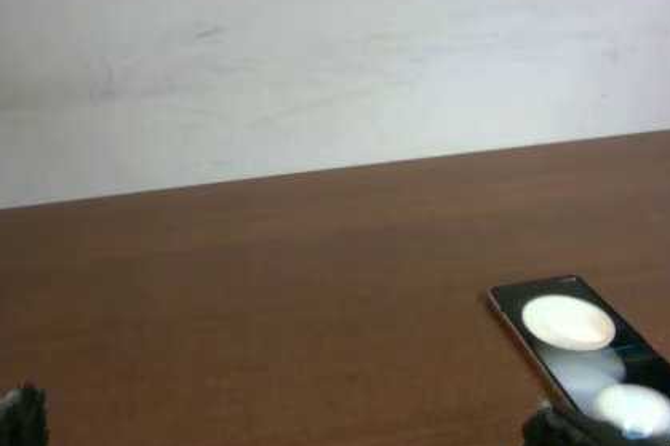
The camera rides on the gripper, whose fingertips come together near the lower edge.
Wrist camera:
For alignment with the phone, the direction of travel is right.
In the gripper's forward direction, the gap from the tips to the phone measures seventeen centimetres.
